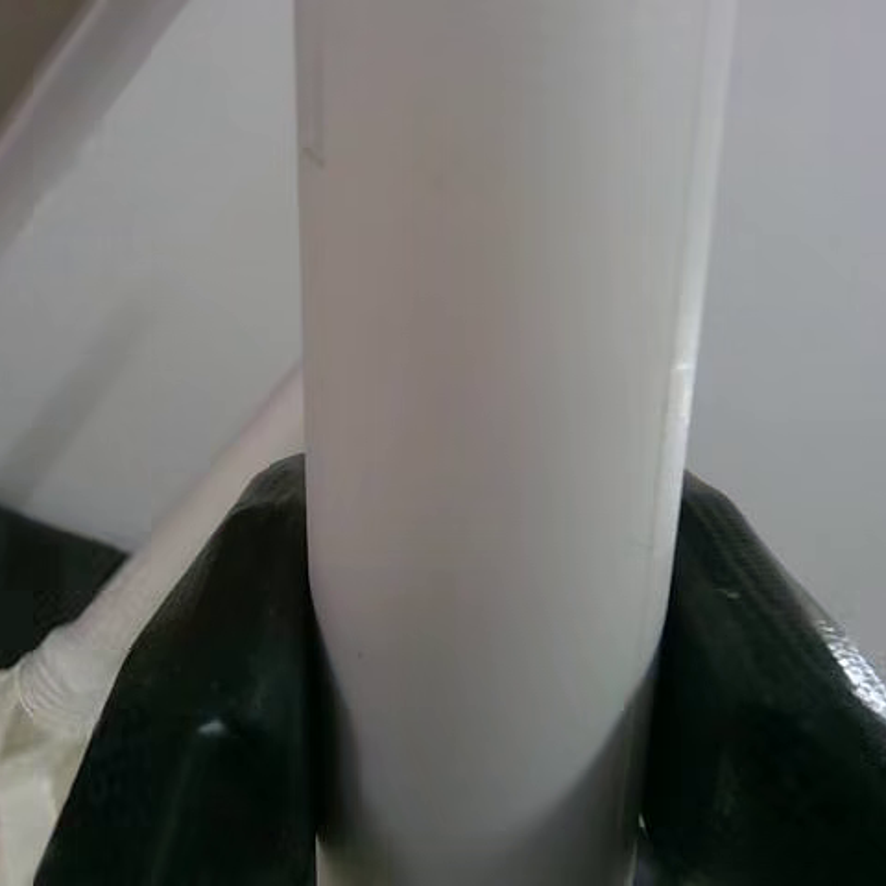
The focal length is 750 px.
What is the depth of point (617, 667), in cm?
6.1
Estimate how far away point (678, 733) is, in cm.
6.1
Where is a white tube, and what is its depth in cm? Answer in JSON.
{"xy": [508, 157], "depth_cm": 5.4}
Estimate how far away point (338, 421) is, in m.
0.060
